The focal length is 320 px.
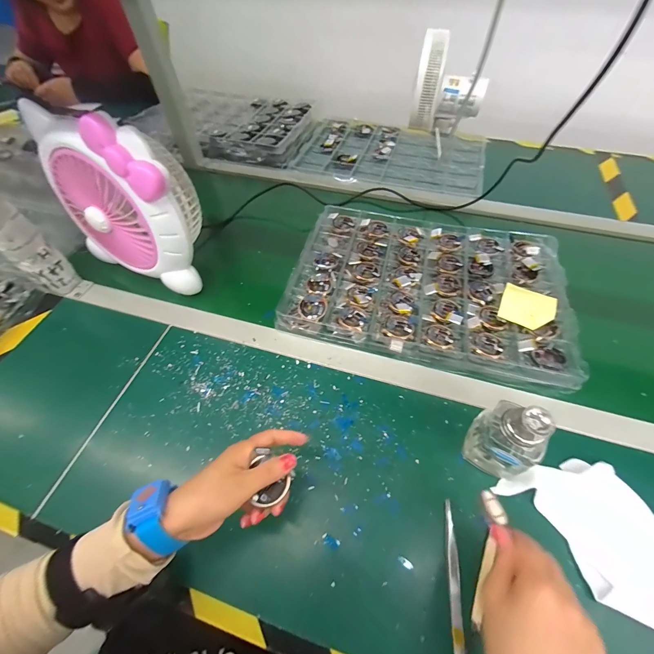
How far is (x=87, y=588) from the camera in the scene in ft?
0.828

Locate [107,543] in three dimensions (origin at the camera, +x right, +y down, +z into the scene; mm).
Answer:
(-172, 170, 248)

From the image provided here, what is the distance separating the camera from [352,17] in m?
1.073

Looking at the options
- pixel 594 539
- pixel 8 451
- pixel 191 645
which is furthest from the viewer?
pixel 8 451

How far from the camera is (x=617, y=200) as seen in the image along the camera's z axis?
68.3cm

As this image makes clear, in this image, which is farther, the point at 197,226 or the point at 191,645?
the point at 197,226

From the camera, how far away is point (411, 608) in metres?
0.312

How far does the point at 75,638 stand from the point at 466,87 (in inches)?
74.08

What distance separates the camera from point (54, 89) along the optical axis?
3.022 ft

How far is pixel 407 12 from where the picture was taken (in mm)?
1061

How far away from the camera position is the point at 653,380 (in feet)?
2.261

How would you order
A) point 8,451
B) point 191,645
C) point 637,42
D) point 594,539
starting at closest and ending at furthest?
point 594,539 < point 191,645 < point 8,451 < point 637,42

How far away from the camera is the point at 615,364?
29.12 inches

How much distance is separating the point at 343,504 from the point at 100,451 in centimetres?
31.2

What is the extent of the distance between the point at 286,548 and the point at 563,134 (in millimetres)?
1806

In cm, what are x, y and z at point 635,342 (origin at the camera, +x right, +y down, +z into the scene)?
(70.5, 3.6, 72.0)

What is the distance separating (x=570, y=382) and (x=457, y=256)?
27.2cm

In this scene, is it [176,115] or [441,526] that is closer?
[441,526]

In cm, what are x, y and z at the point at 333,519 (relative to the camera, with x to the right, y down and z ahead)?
(0.7, 21.9, 35.8)

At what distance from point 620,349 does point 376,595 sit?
31.17 inches

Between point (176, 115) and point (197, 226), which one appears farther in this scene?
point (176, 115)

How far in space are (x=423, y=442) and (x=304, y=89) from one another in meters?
1.351

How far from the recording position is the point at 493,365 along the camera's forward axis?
444mm
